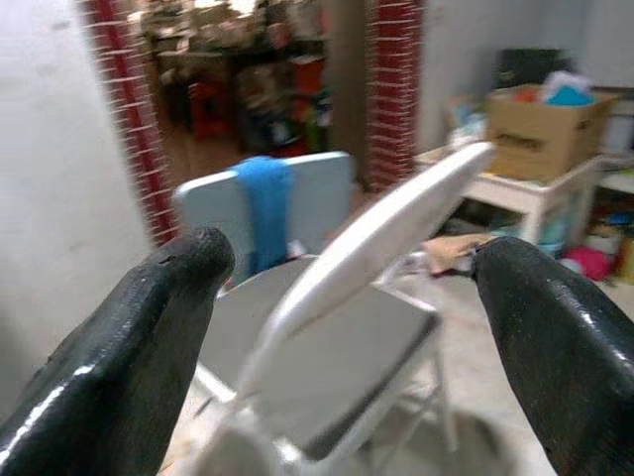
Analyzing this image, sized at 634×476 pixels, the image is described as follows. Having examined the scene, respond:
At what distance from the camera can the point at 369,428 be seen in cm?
59.1

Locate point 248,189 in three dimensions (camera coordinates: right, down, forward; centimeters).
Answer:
(-13.7, -8.7, 80.2)

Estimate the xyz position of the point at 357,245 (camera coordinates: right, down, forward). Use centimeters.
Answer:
(3.4, 1.0, 34.4)

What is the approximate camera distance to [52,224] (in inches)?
33.47

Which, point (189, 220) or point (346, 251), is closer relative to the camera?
point (346, 251)

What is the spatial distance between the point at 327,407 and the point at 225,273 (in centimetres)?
54.8

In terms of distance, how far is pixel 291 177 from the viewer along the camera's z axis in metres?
0.824

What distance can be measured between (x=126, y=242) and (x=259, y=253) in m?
0.340

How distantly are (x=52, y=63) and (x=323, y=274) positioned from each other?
0.771 metres

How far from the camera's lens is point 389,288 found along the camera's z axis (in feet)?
2.728

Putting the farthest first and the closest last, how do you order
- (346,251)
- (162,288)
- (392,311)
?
(392,311) > (346,251) > (162,288)

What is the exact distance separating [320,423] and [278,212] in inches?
16.35

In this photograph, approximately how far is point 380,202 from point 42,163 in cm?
77.1

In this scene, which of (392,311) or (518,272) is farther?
(392,311)

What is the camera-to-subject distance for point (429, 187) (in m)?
0.396

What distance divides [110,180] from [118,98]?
179 mm

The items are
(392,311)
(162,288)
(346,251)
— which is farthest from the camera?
(392,311)

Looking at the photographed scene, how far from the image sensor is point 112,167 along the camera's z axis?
35.00 inches

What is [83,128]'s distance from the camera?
32.99 inches

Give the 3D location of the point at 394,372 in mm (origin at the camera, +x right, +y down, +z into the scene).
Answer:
(125, 222, 645)

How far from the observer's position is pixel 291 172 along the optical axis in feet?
2.702

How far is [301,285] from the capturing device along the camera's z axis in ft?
1.157

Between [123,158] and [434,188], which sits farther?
[123,158]
